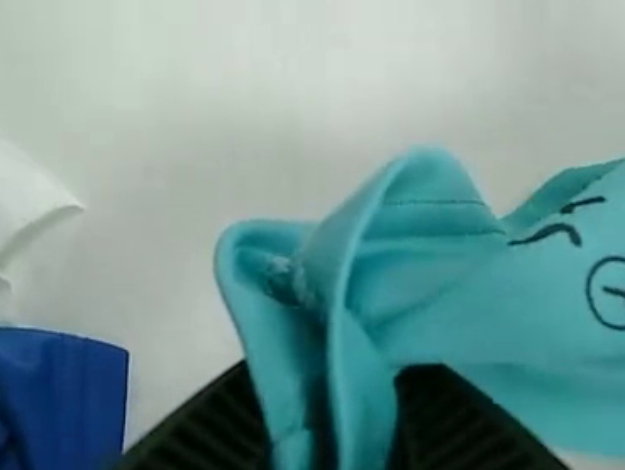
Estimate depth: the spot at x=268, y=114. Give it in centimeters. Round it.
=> It's roughly 24 cm from the lens.
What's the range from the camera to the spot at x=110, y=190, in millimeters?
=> Roughly 247 mm.
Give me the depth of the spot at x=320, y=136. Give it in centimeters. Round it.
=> The spot at x=320, y=136 sits about 24 cm away.
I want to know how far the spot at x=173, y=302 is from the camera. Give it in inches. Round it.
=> The depth is 9 in.
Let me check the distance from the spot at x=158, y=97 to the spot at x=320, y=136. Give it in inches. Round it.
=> It comes to 2 in.
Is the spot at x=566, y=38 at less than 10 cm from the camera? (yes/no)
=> no
